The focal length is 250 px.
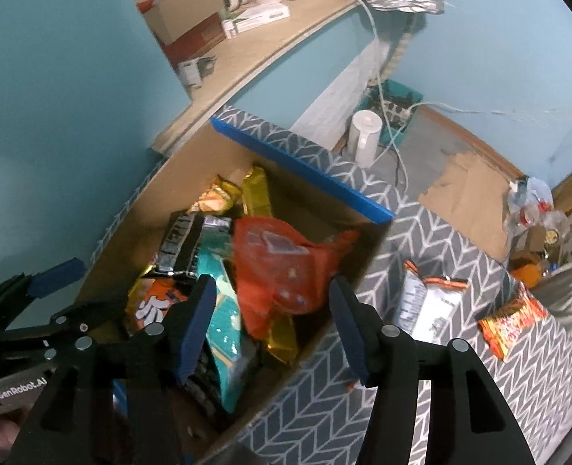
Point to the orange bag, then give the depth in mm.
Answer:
(278,269), 170 mm

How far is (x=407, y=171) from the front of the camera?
106.4 centimetres

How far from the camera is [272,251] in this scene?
0.169 meters

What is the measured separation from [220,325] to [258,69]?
1.445 ft

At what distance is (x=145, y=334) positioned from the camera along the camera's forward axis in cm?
7.1

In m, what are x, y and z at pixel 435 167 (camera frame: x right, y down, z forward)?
(0.736, -0.307, 1.049)

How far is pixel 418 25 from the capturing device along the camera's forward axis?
0.701 meters

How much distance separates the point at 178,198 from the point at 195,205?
0.075 ft

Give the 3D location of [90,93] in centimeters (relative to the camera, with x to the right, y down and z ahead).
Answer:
(-25.4, -17.9, 21.7)

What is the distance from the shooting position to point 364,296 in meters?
0.280

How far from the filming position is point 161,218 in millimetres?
279

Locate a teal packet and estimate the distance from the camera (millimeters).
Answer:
(225, 322), 187 millimeters

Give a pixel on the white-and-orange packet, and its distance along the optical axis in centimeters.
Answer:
(424, 302), 21.2 centimeters

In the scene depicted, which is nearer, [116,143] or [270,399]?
[270,399]

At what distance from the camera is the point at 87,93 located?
0.212 metres

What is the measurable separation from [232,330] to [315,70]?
27.44 inches

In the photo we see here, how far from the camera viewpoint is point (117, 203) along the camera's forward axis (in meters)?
0.363

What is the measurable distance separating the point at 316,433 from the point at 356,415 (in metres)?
0.052

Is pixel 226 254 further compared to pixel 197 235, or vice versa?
pixel 197 235

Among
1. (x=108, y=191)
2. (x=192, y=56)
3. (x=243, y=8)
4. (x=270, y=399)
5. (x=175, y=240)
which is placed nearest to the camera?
(x=270, y=399)
